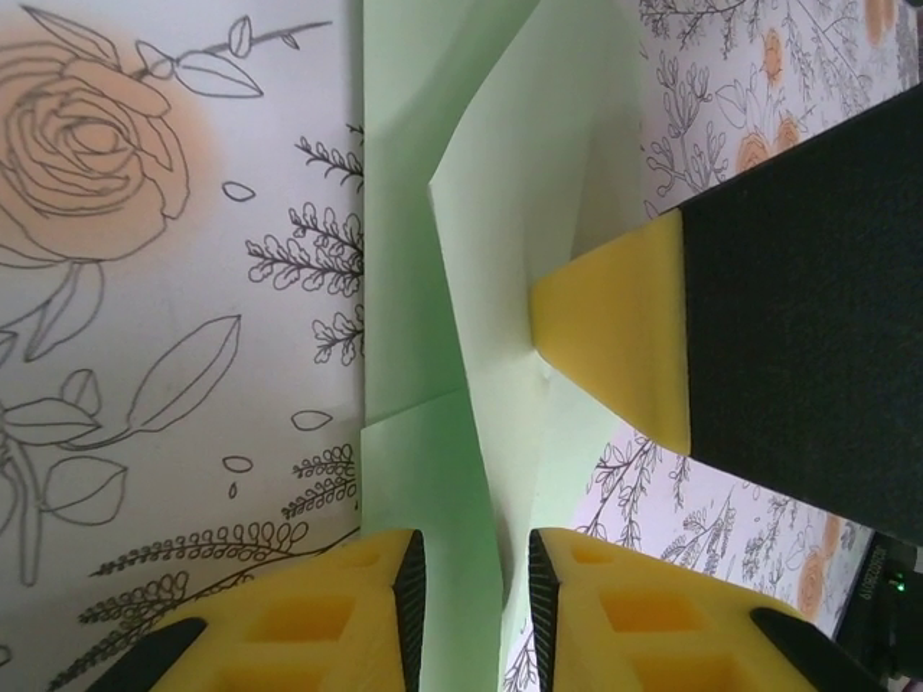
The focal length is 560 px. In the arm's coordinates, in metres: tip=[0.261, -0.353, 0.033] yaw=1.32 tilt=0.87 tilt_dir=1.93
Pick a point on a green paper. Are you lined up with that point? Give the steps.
Green paper: pixel (424, 483)
Spot straight below the gripper: (414, 529)
Error right in the image ~ 0.002 m
Error up in the image ~ 0.009 m
Image right, in the arm's axes = (cos(yaw), sin(yaw)) = (cos(1.32), sin(1.32)) = (0.248, 0.969)
Image up, in the arm's axes = (-sin(yaw), cos(yaw)) = (-0.969, 0.248)
Move = error right * image right + error up * image up = 0.002 * (0.248, 0.969) + 0.009 * (-0.969, 0.248) = (-0.008, 0.004) m
Goal = tip + move = (0.261, -0.353) + (-0.008, 0.004) = (0.253, -0.349) m
Distance to move = sqrt((-0.008)**2 + 0.004**2) = 0.009 m
Lined up (within 0.02 m)? 0.009 < 0.02, so yes
